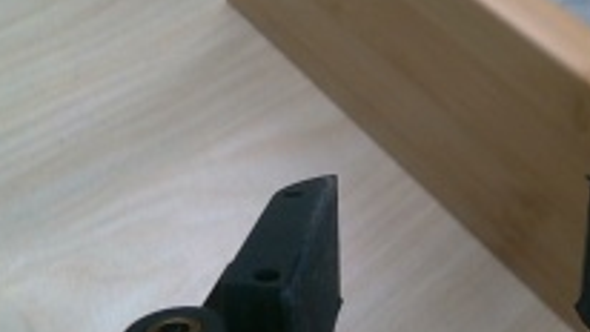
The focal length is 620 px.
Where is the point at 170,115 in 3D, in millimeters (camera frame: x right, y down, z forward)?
(-38, -16, 210)

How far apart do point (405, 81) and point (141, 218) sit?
0.085 m

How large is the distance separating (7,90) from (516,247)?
169mm

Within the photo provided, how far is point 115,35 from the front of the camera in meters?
0.234

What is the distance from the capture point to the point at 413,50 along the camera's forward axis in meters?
0.154

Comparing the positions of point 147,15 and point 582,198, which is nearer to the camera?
point 582,198

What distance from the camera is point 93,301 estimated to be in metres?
0.174

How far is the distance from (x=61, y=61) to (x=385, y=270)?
0.133m

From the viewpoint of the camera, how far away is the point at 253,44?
0.228 meters

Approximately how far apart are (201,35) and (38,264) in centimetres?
9.6

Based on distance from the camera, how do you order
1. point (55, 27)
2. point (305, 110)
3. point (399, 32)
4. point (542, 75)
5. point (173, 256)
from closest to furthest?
point (542, 75) < point (399, 32) < point (173, 256) < point (305, 110) < point (55, 27)

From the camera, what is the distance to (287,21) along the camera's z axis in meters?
0.207

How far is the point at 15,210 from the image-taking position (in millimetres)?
193

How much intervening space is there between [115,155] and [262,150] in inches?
1.72

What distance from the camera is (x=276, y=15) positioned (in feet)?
0.695

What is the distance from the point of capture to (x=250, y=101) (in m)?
0.212

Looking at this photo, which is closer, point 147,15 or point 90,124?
point 90,124

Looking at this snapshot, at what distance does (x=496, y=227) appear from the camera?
0.530ft

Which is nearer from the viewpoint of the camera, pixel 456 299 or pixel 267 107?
pixel 456 299

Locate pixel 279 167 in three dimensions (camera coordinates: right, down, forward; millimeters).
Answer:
(-4, 1, 195)

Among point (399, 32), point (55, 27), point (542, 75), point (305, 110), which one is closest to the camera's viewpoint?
point (542, 75)

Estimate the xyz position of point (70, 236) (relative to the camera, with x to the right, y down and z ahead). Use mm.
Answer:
(-61, 20, 186)

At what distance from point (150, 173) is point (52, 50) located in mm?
66
